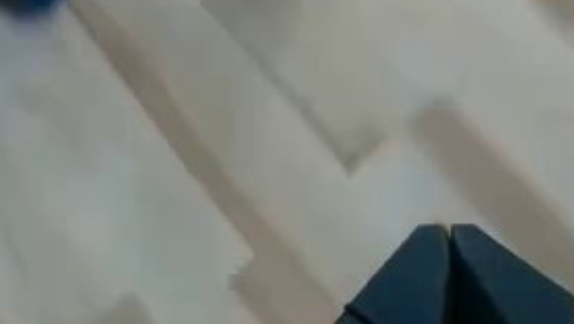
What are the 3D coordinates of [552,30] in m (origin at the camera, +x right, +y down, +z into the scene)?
(0.091, -0.045, 0.222)

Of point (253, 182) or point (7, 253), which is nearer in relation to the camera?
point (253, 182)

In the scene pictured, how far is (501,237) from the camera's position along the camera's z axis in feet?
0.714

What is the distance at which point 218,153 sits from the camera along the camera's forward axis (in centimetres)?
25.3

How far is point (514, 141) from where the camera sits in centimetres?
22.1

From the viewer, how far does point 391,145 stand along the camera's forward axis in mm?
234

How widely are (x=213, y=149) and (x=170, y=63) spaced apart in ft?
0.126

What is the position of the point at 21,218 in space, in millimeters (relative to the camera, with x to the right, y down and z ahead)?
(-97, 21, 274)

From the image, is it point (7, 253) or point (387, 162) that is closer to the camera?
point (387, 162)

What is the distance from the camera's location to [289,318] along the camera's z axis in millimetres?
236

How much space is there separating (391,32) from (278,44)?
0.138 feet

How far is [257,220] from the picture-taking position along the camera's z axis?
24.5cm

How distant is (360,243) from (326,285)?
1.8cm

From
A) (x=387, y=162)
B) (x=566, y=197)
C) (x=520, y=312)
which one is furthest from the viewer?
(x=387, y=162)

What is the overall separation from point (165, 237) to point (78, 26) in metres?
0.092

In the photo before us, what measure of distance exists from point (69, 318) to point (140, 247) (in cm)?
3.6

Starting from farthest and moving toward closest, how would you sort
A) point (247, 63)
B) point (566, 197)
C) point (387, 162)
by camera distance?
point (247, 63), point (387, 162), point (566, 197)

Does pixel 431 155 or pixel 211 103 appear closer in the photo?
pixel 431 155

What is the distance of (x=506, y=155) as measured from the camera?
221 mm

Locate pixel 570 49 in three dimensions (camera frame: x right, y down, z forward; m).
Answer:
(0.097, -0.039, 0.219)

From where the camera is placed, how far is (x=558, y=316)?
0.070m

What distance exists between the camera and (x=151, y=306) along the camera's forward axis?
0.252 m
